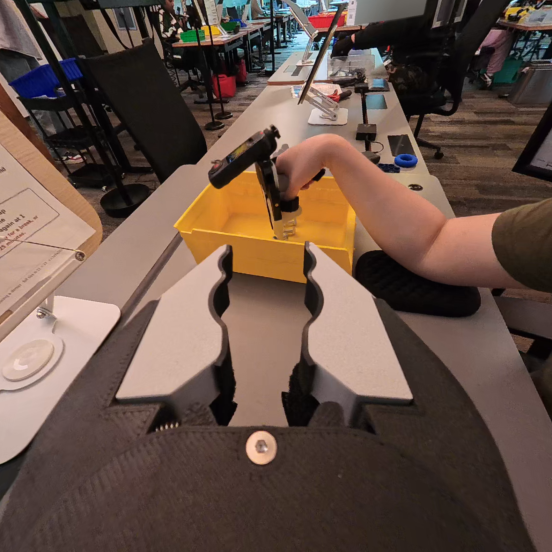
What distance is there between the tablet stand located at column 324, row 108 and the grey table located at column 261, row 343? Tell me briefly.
Roughly 42.6 inches.

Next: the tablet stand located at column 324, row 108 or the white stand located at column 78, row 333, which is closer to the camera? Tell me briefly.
That's the white stand.

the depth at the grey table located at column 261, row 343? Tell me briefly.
Roughly 15.1 inches from the viewpoint.

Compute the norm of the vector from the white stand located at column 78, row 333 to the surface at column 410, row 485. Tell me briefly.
About 19.3 inches apart.

